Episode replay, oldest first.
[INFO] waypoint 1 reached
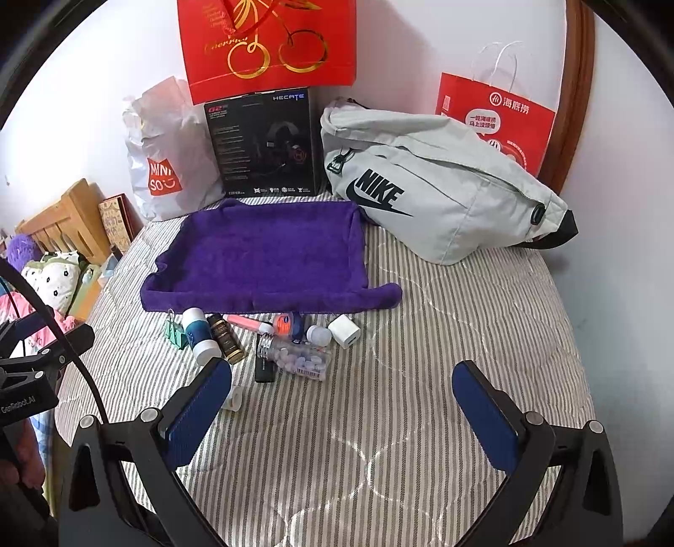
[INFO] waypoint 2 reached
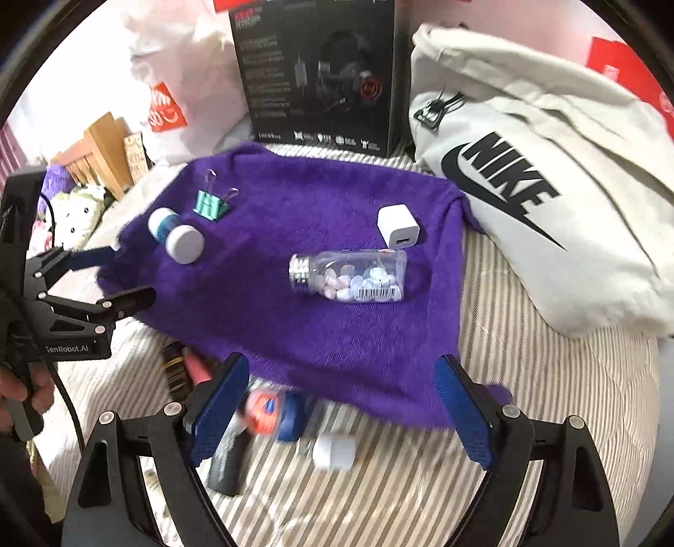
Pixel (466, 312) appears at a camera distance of 192 mm.
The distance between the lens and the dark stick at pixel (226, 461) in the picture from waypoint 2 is 130 mm.
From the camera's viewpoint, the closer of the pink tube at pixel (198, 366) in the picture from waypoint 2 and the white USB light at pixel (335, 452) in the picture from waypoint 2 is the white USB light.
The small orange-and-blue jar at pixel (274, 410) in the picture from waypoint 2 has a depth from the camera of 143 mm.
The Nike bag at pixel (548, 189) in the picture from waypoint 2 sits 135 mm from the camera.
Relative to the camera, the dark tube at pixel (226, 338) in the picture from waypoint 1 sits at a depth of 304 mm.
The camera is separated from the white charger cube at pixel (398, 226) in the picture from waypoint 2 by 201 mm.
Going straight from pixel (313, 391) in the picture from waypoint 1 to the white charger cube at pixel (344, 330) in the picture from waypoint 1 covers 79 mm.
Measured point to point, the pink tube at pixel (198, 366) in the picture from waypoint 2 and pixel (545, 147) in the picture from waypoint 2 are 309 mm apart.
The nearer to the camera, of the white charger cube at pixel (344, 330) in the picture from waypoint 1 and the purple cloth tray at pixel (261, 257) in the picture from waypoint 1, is the white charger cube.
